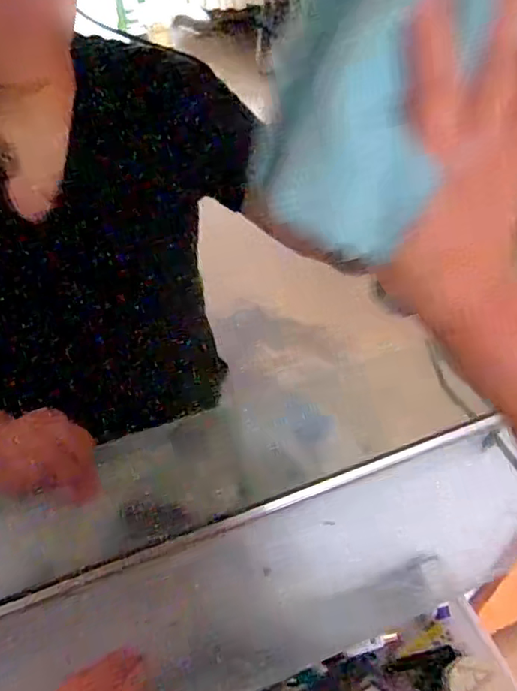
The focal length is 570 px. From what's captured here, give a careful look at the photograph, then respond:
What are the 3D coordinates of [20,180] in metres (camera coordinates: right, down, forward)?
(-0.238, -0.164, 0.586)

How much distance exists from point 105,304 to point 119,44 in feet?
0.93

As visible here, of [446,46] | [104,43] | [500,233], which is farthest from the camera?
[104,43]

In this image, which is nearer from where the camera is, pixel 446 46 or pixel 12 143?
pixel 446 46

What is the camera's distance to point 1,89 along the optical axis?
543 millimetres

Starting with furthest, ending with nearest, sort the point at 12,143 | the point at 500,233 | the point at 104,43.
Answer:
the point at 104,43 > the point at 12,143 > the point at 500,233

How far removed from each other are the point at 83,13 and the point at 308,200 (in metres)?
0.51

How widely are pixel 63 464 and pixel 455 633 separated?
551 mm

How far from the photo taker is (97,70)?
0.64 metres

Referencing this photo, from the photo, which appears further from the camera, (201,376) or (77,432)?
(201,376)

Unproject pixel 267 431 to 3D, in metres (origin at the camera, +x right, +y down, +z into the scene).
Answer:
(0.016, 0.153, 1.001)

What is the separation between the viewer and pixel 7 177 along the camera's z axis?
58.0 centimetres

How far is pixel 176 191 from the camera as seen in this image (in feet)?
2.33

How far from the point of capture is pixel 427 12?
238 mm

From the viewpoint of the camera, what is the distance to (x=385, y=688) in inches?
27.32

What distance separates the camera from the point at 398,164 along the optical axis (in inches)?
10.31

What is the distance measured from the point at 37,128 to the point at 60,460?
0.36 meters

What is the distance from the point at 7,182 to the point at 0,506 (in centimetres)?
33.2

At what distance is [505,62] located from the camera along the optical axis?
0.26m

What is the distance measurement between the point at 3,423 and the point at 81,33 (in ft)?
1.38

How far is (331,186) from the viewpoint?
27.3 cm

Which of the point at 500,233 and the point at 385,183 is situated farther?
the point at 500,233

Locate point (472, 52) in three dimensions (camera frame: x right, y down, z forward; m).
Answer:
(0.089, -0.122, 0.247)
